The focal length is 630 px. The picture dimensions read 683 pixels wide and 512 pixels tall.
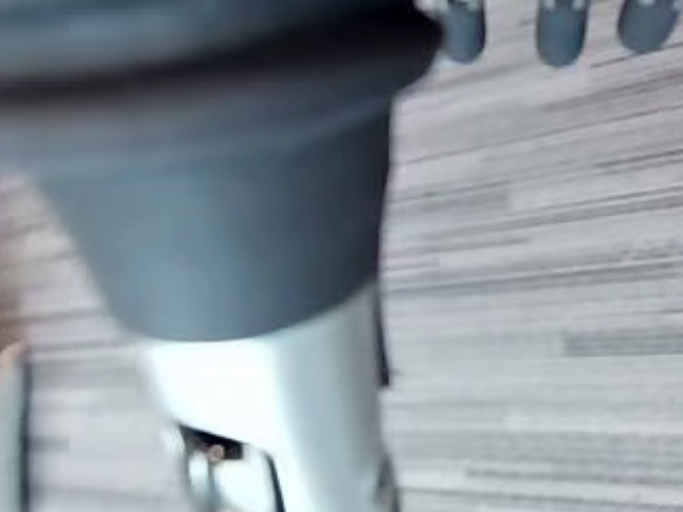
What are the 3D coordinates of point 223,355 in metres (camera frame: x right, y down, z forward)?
(-0.024, 0.021, 0.142)

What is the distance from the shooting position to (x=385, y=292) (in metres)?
0.751

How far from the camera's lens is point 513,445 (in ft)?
2.108

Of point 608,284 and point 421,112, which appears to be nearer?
point 608,284

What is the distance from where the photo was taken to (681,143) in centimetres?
55.5

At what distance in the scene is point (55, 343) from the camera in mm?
1144

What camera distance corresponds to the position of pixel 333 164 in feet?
0.269

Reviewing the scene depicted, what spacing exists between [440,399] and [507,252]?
178 mm

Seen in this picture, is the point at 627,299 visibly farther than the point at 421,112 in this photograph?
No

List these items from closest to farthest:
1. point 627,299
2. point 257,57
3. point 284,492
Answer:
1. point 257,57
2. point 284,492
3. point 627,299

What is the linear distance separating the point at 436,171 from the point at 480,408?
0.268 metres

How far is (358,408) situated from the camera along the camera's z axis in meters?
0.164

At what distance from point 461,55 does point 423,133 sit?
60.0 cm

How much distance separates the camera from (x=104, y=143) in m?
0.073

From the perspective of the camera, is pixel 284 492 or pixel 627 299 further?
pixel 627 299

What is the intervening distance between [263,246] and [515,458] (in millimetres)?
620

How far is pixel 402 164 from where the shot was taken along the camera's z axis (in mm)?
750

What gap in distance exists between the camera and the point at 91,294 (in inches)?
43.30

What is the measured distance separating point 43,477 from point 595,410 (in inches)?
35.74

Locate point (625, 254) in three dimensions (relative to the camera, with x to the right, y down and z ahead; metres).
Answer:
(0.274, 0.000, 0.579)

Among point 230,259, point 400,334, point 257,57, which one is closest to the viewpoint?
point 257,57

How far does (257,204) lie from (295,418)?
0.085 metres

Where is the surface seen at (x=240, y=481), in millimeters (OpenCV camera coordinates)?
(-24, 56, 170)
